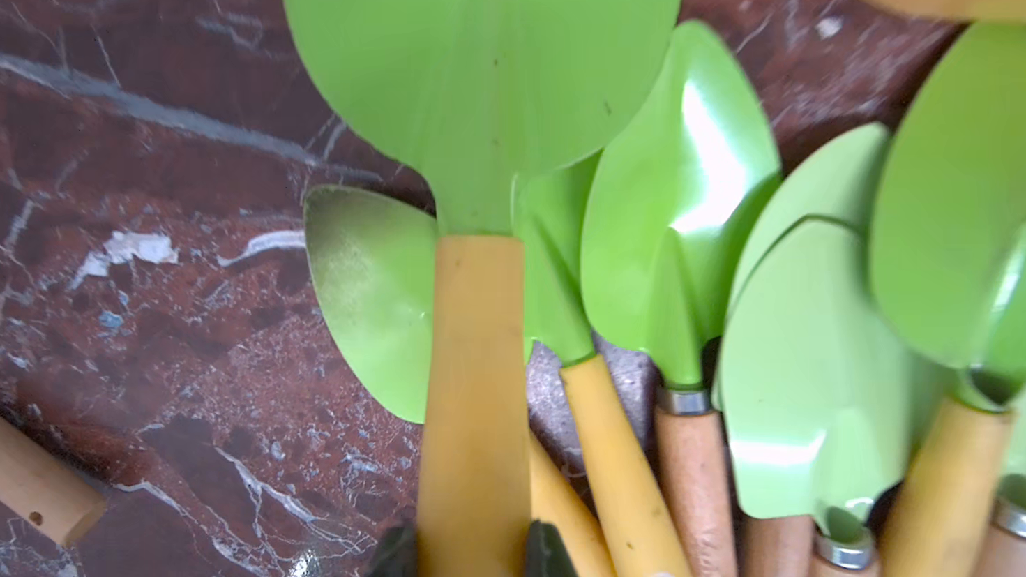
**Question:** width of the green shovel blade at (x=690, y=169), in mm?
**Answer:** About 59 mm, judging by the image.

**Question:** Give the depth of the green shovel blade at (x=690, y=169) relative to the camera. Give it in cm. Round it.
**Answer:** About 16 cm.

